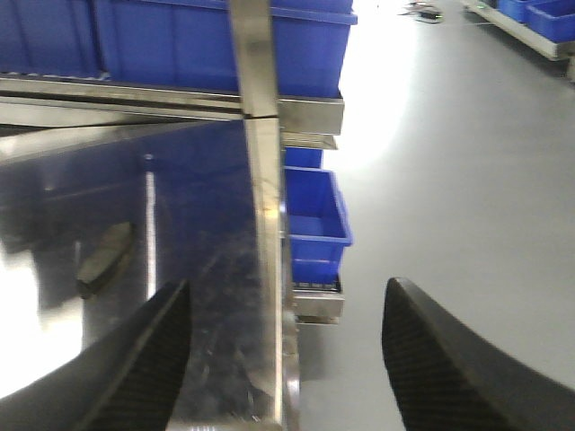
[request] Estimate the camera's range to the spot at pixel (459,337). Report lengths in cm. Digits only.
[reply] 8.8
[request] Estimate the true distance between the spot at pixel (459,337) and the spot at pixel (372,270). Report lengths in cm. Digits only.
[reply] 160.1
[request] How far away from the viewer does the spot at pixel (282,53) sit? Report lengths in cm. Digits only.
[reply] 83.4
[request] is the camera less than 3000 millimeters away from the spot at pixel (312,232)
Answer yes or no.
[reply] Yes.
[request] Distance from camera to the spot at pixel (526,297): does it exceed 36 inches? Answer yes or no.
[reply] Yes.
